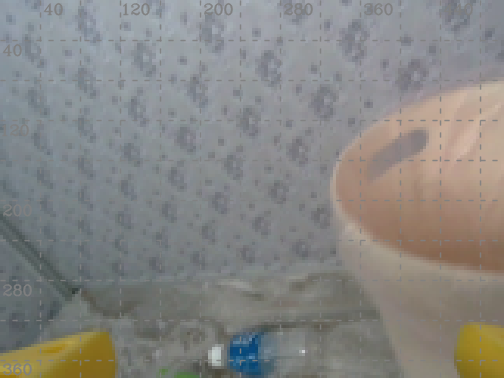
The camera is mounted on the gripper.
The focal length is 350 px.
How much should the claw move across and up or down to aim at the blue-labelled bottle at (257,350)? left 31mm / down 300mm
